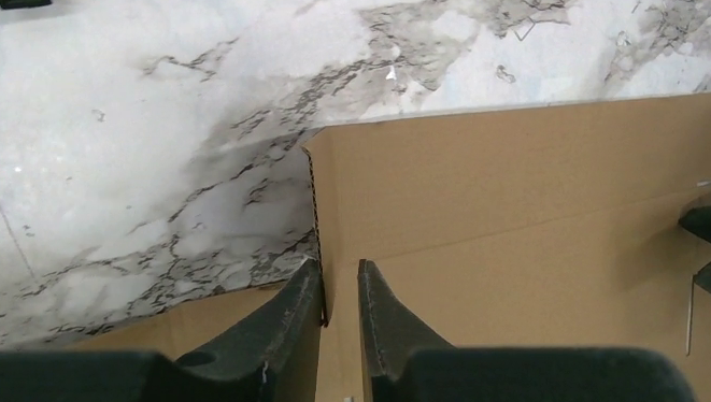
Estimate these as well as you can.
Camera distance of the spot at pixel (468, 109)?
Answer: 8.5 in
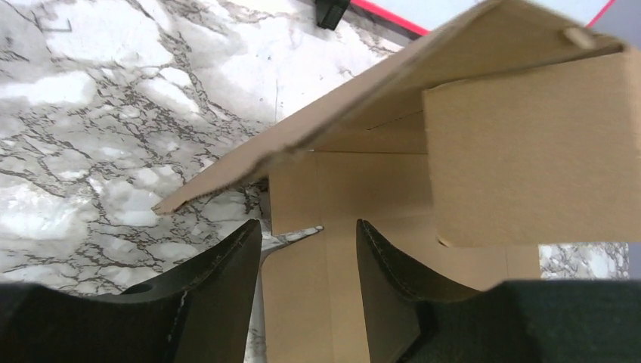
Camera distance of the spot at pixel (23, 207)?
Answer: 6.2 in
